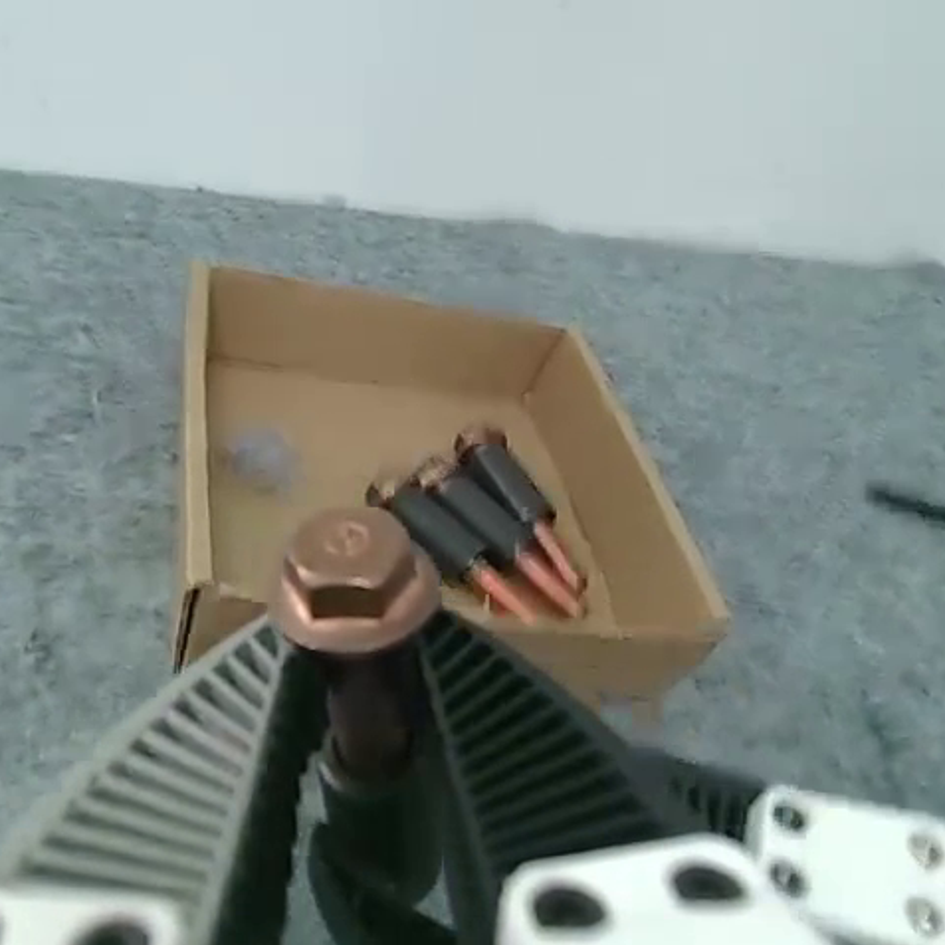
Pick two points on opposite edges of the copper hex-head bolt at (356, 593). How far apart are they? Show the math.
True size ≈ 3.0 cm
Opposite edges: (330, 723), (374, 510)
Size in pixels = sqrt((374 - 330)^2 + (723 - 510)^2) = 217 px
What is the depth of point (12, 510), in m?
0.299
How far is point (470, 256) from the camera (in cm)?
50.2
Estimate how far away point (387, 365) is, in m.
0.404
